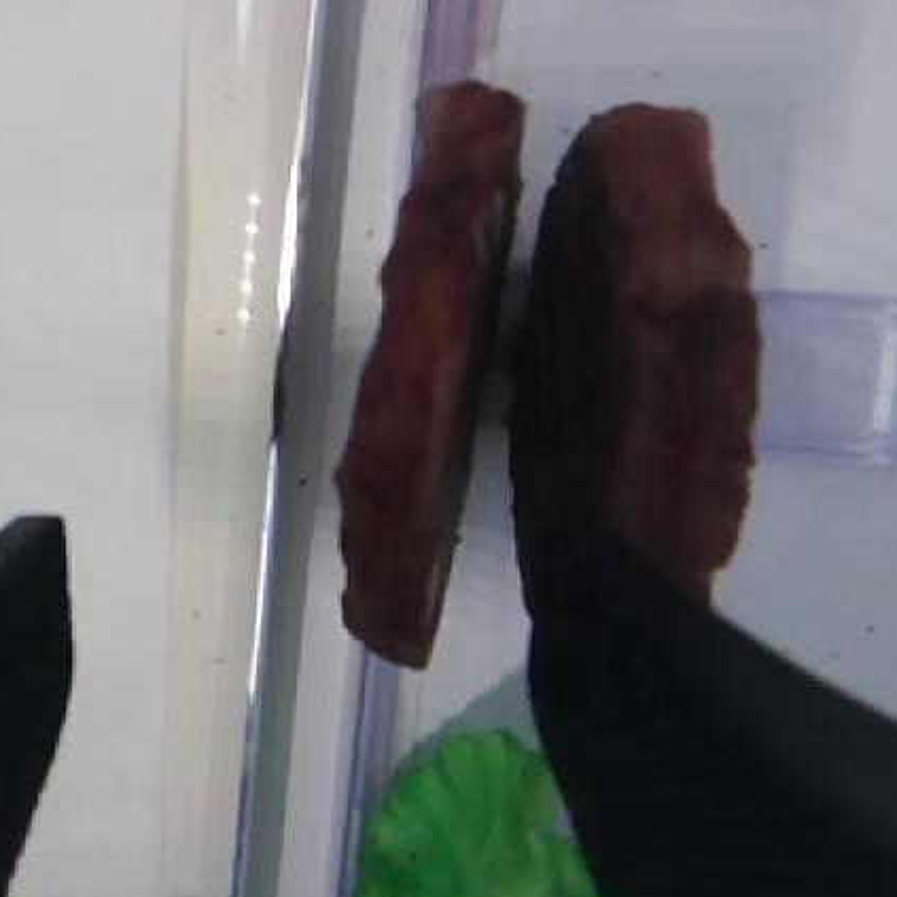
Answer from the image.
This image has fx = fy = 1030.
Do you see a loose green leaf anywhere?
yes

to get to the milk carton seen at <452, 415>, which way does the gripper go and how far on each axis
This photo doesn't show any milk carton.

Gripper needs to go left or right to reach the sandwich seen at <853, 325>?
I don't see any sandwich in this image.

